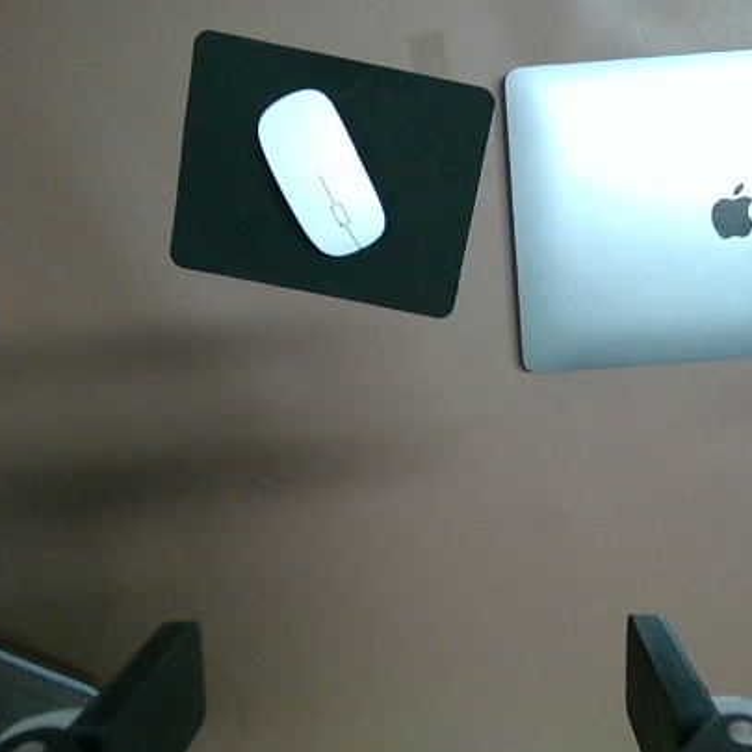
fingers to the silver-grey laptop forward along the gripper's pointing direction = 34.9 cm
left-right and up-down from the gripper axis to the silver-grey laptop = 19.6 cm to the right and 14.2 cm up
